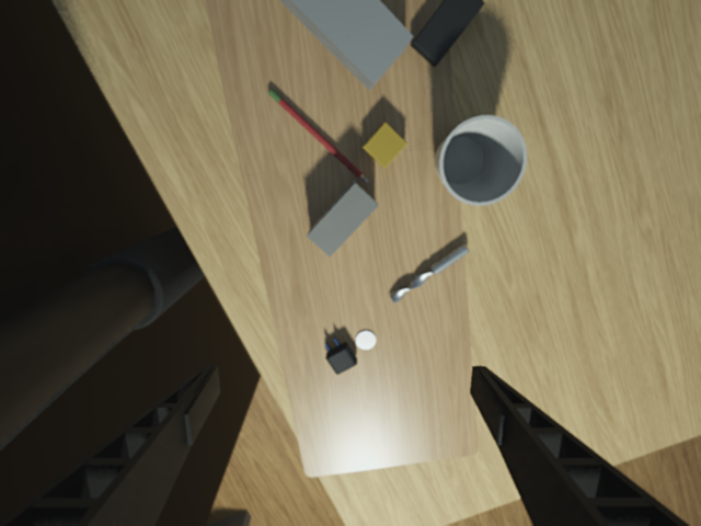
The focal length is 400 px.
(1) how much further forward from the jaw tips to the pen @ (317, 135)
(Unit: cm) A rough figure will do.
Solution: 33
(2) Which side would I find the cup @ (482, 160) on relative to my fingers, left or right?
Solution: right
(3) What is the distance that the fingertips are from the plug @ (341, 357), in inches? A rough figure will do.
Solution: 14
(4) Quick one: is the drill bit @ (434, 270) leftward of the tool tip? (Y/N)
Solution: N.
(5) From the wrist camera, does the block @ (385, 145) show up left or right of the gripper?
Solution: right
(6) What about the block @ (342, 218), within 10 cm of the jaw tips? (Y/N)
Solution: N.
